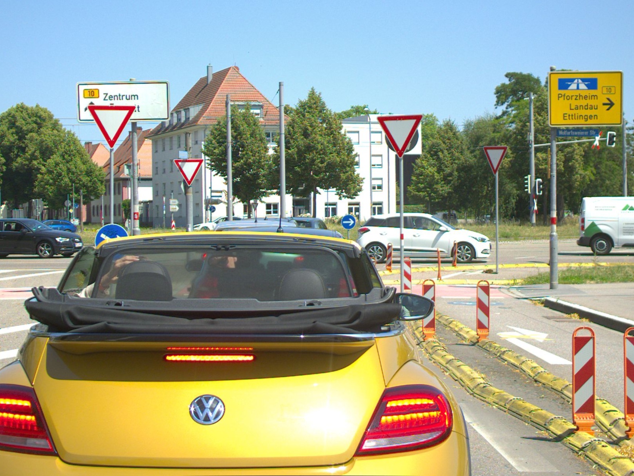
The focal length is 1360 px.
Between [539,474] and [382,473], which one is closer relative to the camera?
[382,473]

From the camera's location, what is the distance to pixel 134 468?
4.14 meters

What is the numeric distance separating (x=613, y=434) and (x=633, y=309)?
38.2 feet

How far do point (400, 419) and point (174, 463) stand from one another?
0.80m

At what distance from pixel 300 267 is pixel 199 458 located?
156cm

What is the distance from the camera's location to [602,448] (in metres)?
8.51

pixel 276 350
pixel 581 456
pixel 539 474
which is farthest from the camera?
pixel 581 456

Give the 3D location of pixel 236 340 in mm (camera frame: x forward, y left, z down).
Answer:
(4670, 277, 349)

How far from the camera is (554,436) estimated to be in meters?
9.46

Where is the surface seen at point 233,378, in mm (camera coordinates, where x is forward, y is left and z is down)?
(4419, 271, 454)

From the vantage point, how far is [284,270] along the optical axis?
5.57 meters

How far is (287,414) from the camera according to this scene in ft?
14.1

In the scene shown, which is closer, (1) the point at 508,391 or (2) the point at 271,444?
(2) the point at 271,444

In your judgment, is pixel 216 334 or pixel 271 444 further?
pixel 216 334

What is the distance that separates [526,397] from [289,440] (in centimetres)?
785

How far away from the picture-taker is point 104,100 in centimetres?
2706

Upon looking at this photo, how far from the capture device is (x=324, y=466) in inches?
163

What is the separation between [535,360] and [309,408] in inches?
414

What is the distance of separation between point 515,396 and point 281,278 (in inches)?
246

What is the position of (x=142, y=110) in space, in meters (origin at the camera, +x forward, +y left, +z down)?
(23.01, 2.96, -2.15)

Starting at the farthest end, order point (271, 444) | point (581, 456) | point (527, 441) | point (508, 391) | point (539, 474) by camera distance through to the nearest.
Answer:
point (508, 391), point (527, 441), point (581, 456), point (539, 474), point (271, 444)

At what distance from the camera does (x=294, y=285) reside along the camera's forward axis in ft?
18.3

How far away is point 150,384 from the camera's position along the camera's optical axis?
4.34 m
